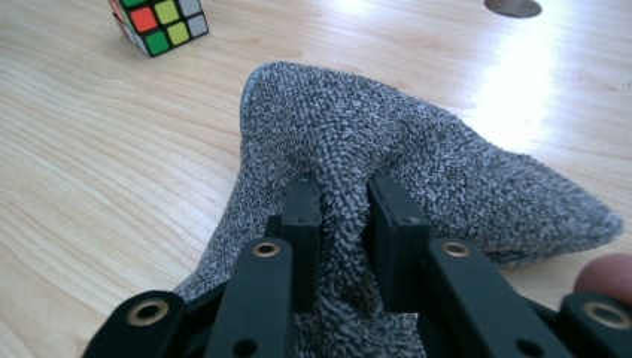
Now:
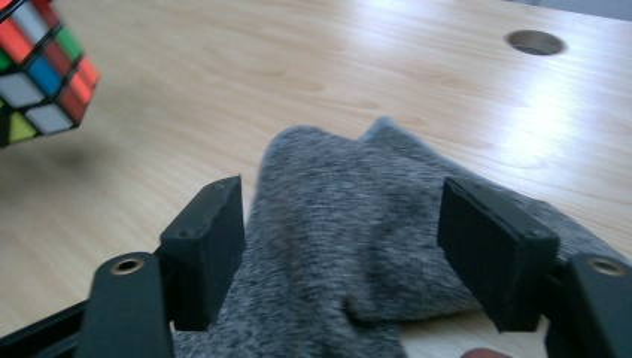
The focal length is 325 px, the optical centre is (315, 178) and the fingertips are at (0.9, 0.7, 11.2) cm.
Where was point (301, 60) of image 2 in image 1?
[278, 27]
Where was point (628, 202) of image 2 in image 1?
[609, 154]
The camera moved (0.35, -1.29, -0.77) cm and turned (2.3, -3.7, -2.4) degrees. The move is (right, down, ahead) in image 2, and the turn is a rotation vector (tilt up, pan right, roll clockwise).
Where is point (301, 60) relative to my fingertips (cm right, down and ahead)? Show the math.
In image 1: (278, 27)
Lens distortion: small
Without the rotation = (278, 27) rotated by (-2.3, 3.7, 2.4) degrees = (306, 42)
Parallax in y = 42 - 60 = -18 px
Pixels from centre = 42 - 178 = -136 px
Depth = (focal length * move down - pixels from centre * move ahead) / parallax = (325 * (-1.29) - (-136) * (-0.77)) / (-18) = (-419.25 - 104.72) / (-18) = -523.97 / (-18) = 29.1 cm
Right of the camera = (x - centre x) * depth / focal length = (301 - 315) * 29.1 / 325 = -1.3 cm
Down from the camera = (y - centre y) * depth / focal length = (60 - 178) * 29.1 / 325 = -10.6 cm
Offset = (right, down, depth) - fingertips = (-1.3, -10.6, 29.1) - (0.9, 0.7, 11.2) = (-2.2, -11.3, 17.9) cm
If I closed now, would that point be between the fingertips? no
